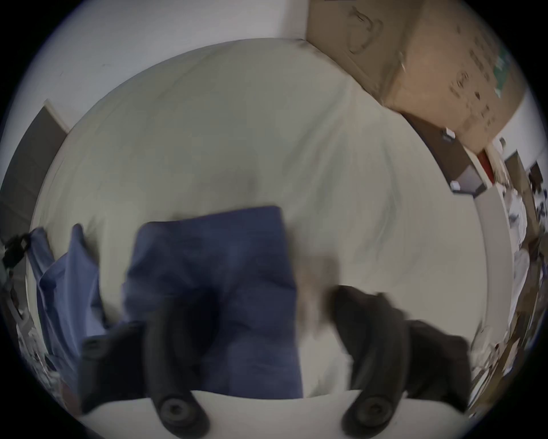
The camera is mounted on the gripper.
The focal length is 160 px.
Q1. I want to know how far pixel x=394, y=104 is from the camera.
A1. I'd say 173 mm.

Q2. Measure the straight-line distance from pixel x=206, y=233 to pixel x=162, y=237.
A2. Approximately 33 mm.

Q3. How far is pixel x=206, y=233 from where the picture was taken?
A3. It's 97 mm away.

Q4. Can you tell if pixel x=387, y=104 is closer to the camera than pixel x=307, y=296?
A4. no

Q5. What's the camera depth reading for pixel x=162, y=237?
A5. I'd say 94 mm.

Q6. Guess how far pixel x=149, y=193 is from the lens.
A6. Its depth is about 109 mm.

